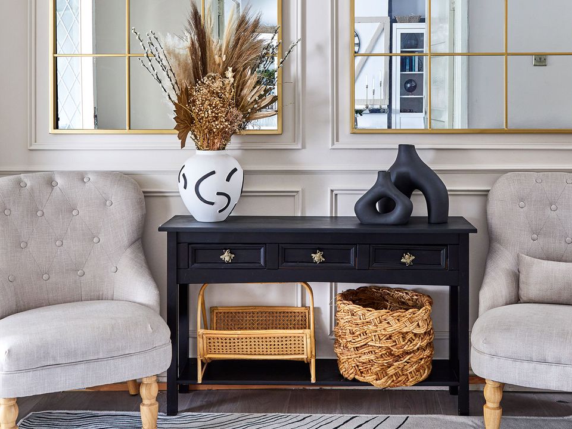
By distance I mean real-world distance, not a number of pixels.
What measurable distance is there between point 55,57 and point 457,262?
189 cm

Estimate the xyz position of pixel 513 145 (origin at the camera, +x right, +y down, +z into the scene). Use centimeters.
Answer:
(98, -30, 236)

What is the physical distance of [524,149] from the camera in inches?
93.1

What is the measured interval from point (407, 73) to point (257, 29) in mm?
657

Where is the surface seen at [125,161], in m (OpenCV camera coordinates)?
(-0.70, -0.23, 2.51)

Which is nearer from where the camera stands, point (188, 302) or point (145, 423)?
point (145, 423)

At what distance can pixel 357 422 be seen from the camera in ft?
7.00

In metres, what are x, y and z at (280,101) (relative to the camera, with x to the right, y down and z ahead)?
(-0.02, -0.48, 2.43)

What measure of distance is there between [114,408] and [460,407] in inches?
54.4

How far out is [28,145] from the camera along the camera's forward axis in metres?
2.53

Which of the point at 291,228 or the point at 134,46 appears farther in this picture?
the point at 134,46

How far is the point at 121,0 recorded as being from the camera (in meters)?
2.46

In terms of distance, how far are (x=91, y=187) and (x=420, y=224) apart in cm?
134

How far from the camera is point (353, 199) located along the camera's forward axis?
8.03 ft

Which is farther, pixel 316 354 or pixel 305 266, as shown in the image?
pixel 316 354

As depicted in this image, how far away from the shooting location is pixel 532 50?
2.33 metres

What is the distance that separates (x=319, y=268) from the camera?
2.12 meters

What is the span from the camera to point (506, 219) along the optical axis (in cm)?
223

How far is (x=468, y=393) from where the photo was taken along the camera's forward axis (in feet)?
7.03

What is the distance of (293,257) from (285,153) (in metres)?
0.54

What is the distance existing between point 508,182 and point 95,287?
1725mm
